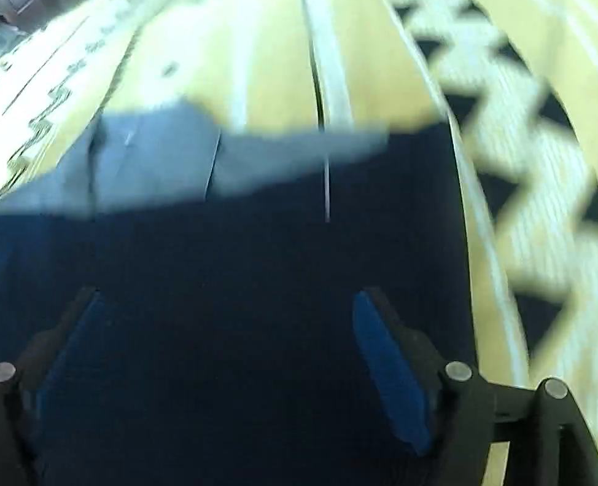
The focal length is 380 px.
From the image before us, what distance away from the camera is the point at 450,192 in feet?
0.638

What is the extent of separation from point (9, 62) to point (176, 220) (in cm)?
107.9

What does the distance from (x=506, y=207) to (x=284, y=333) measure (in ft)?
0.436

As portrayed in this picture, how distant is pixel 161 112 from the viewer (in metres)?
0.320

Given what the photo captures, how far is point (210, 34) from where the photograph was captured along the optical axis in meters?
0.403

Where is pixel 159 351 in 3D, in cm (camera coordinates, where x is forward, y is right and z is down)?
(17.8, -6.9, 5.7)

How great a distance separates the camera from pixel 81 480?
129 mm

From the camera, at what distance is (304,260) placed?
0.636ft

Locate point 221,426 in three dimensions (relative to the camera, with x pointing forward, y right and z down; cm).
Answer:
(14.0, -2.9, 7.6)

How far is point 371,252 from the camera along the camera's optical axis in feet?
0.613

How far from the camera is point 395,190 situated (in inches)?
8.03

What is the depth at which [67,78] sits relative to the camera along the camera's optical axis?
484 mm

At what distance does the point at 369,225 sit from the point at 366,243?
1.1 cm

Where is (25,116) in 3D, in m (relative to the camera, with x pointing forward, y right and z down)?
(0.459, -0.429, -0.196)

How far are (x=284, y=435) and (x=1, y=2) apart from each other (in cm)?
249.2

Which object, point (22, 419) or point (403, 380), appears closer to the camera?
point (22, 419)

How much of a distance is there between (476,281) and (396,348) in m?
0.103

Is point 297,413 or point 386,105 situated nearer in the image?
point 297,413

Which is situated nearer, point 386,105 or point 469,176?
point 469,176

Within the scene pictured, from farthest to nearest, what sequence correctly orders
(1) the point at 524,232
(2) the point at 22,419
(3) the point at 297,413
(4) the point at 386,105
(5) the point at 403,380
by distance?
(4) the point at 386,105, (1) the point at 524,232, (3) the point at 297,413, (5) the point at 403,380, (2) the point at 22,419

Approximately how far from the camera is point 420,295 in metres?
0.168

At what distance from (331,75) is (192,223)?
6.70 inches

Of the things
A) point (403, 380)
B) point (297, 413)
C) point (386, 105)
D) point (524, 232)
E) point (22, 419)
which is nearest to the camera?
point (22, 419)
